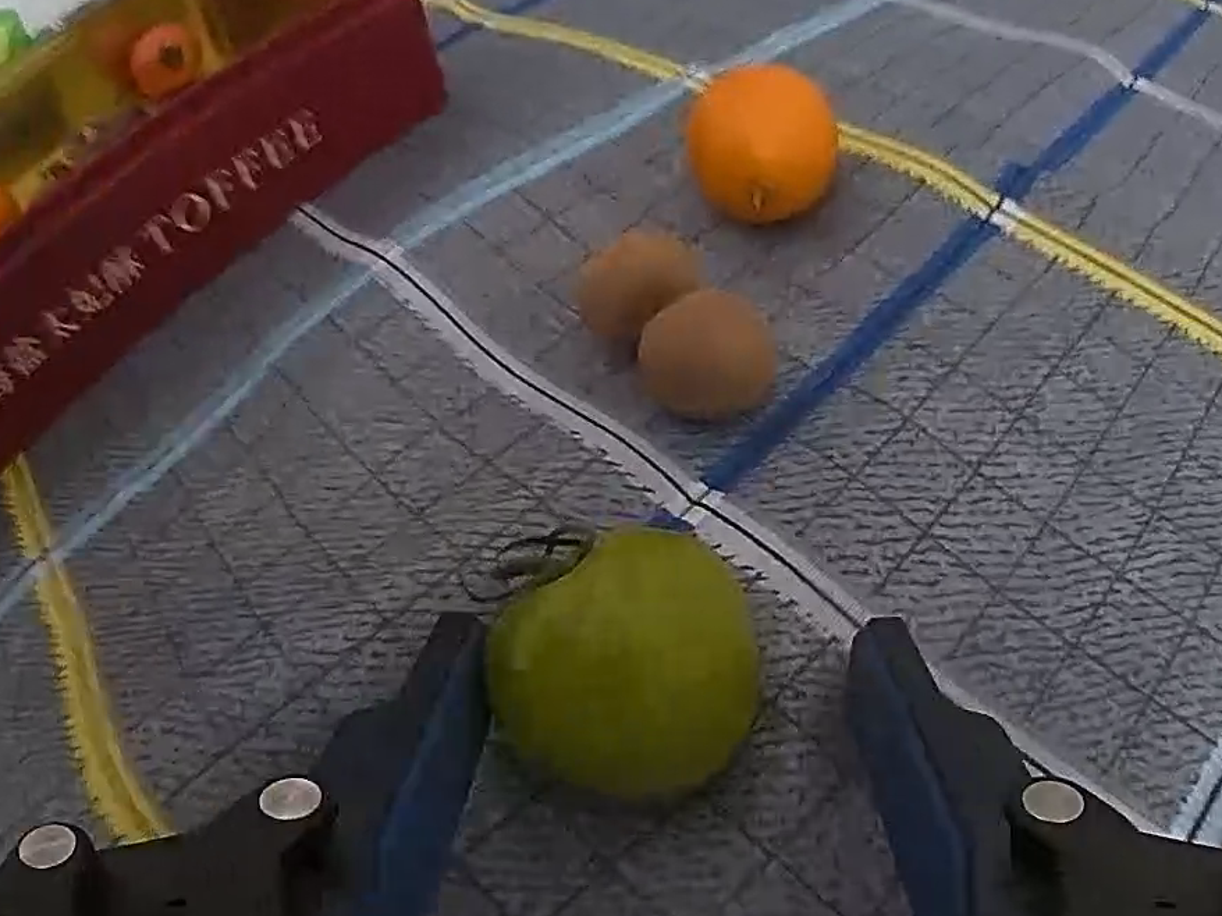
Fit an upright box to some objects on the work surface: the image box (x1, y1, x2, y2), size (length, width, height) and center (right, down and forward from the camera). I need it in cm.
1. brown longan fruit: [639, 288, 777, 422], [2.4, 1.6, 2.0], [1.8, -1.6, 15.7] cm

